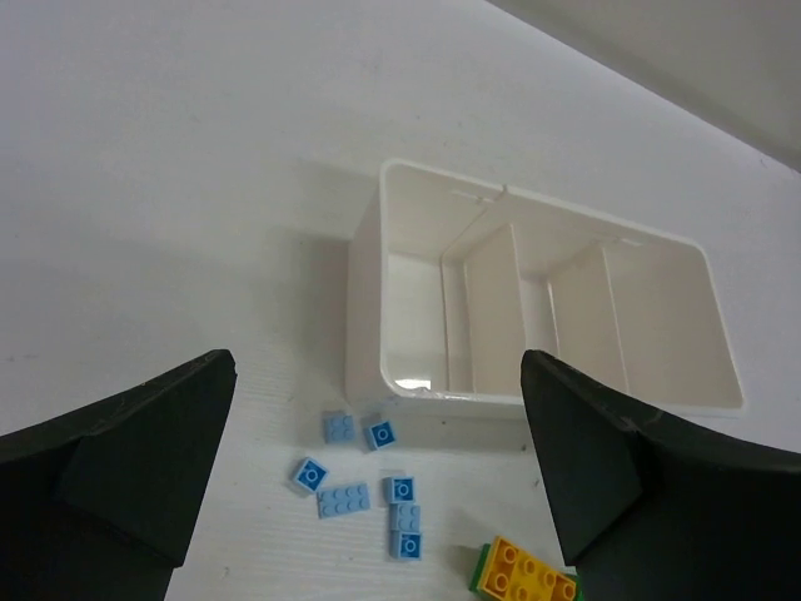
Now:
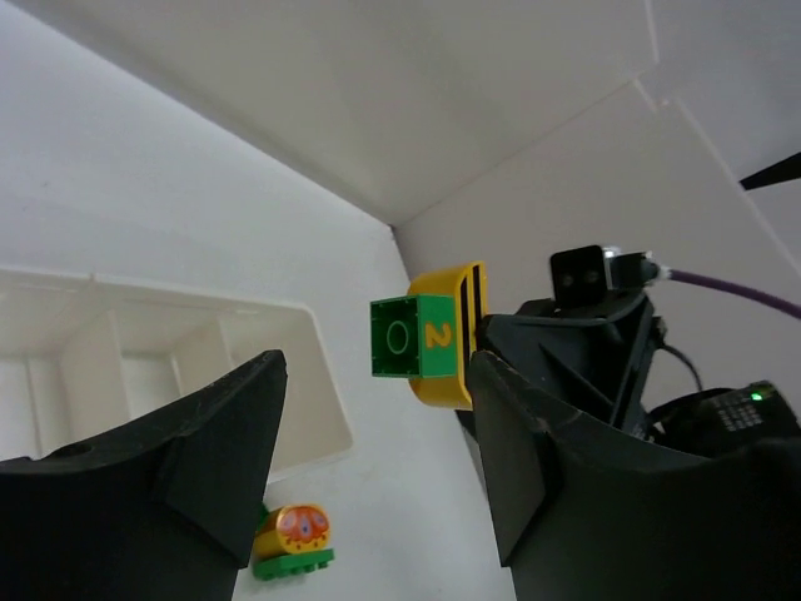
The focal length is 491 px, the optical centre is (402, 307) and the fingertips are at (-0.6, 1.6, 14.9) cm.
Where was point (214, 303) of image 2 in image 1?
[602, 228]
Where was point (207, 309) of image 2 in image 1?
[593, 234]
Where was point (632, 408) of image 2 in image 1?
out of view
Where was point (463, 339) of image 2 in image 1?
out of view
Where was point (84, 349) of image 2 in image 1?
[485, 260]
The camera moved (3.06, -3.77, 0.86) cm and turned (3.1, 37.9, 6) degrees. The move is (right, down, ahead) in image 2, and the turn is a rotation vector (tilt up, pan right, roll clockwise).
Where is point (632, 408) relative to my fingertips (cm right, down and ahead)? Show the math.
Same point in image 1: out of view, so can't triangulate
Depth by eye ≈ 24.2 cm
Right of the camera = (x − centre x) × depth ÷ focal length = (632 − 402) × 24.2 ÷ 491 = 11.3 cm
Down from the camera = (y − centre y) × depth ÷ focal length = (408 − 307) × 24.2 ÷ 491 = 5.0 cm
From the fingertips = (right, down, depth) − fingertips = (11.3, 5.0, 24.2) − (-0.6, 1.6, 14.9) = (11.9, 3.4, 9.3) cm
If I closed now, would that point be between the fingertips? no
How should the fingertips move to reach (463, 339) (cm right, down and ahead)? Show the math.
Same point in image 1: out of view, so can't triangulate
Depth by eye ≈ 19.3 cm
Right of the camera = (x − centre x) × depth ÷ focal length = (463 − 402) × 19.3 ÷ 491 = 2.4 cm
Down from the camera = (y − centre y) × depth ÷ focal length = (339 − 307) × 19.3 ÷ 491 = 1.3 cm
From the fingertips = (right, down, depth) − fingertips = (2.4, 1.3, 19.3) − (-0.6, 1.6, 14.9) = (3.0, -0.3, 4.4) cm
If I closed now, would that point be between the fingertips? no
